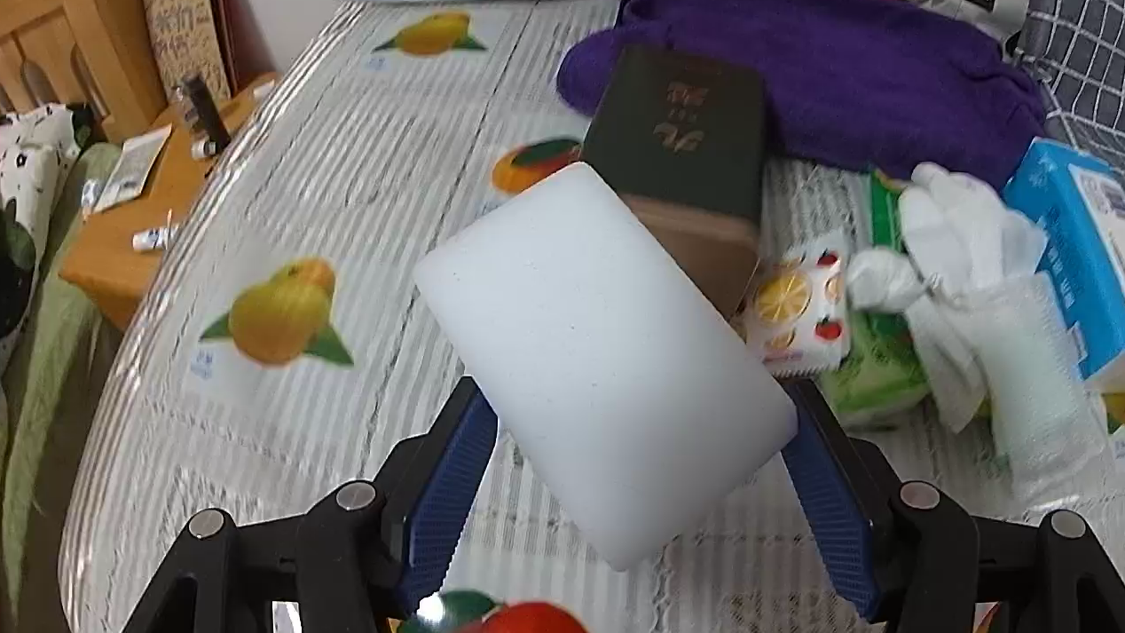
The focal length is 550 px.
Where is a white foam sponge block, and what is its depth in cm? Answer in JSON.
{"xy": [617, 378], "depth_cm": 10.2}
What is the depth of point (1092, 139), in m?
0.378
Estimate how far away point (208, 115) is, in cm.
48.6
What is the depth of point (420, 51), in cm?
35.7
